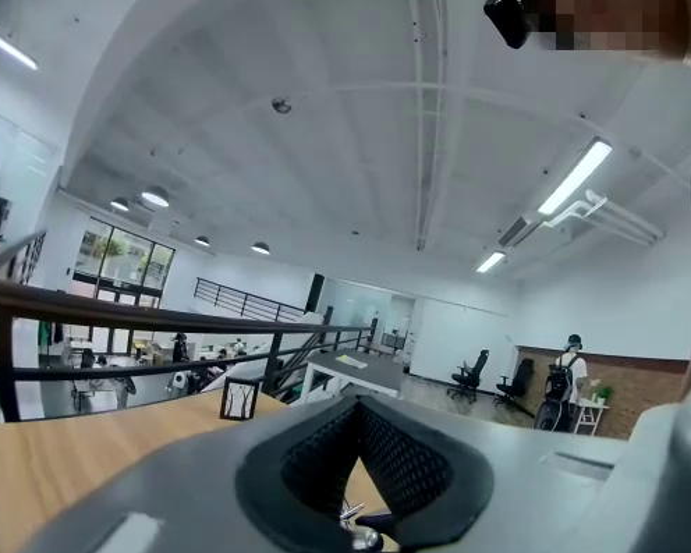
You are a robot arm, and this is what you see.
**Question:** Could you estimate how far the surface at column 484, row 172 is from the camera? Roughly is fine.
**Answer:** 241cm

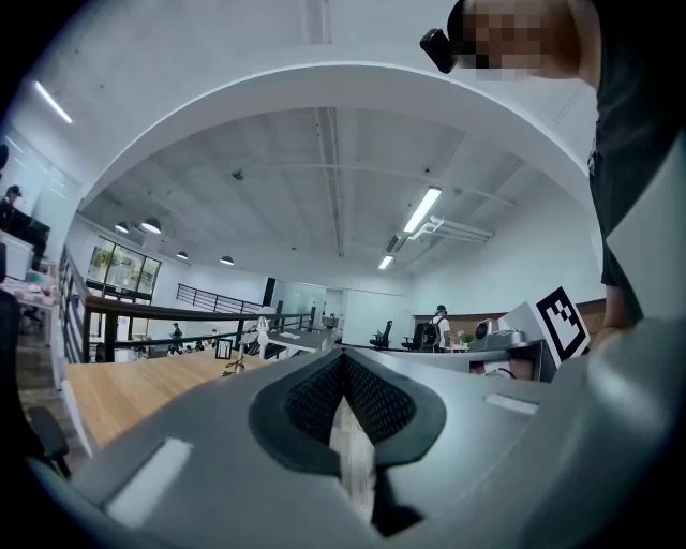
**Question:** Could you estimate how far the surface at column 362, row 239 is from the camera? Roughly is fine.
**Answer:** 488cm

